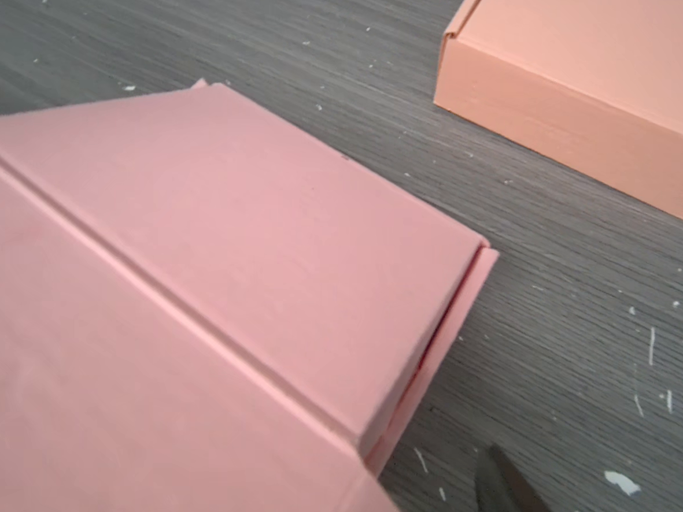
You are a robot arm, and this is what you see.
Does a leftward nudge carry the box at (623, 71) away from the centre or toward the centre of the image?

Toward the centre

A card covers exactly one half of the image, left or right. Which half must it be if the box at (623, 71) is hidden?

Right

